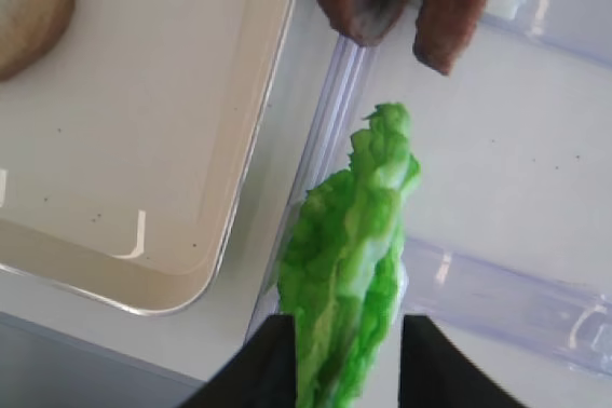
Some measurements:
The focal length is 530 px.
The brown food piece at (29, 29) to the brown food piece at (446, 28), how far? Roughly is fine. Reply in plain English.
Best guess: 17 centimeters.

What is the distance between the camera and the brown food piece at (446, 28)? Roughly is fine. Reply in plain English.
The brown food piece at (446, 28) sits about 14 centimeters away.

